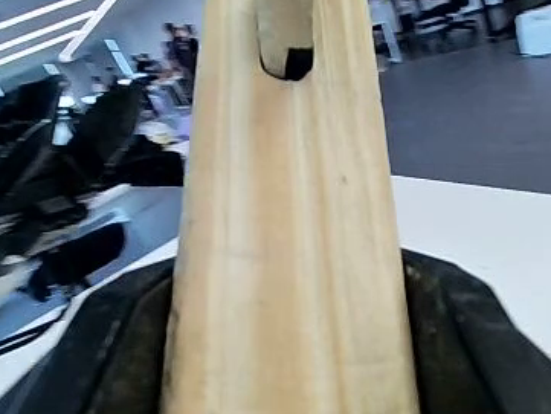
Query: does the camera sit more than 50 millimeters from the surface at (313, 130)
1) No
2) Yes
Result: 2
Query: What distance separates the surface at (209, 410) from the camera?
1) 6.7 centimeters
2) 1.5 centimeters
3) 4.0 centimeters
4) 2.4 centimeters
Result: 1
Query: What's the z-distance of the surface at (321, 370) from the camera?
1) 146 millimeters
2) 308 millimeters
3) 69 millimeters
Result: 3
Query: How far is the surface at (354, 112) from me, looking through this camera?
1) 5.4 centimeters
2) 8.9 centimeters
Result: 2
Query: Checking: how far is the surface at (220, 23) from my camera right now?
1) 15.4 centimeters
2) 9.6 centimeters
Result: 2
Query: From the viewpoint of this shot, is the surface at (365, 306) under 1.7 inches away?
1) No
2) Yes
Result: 1
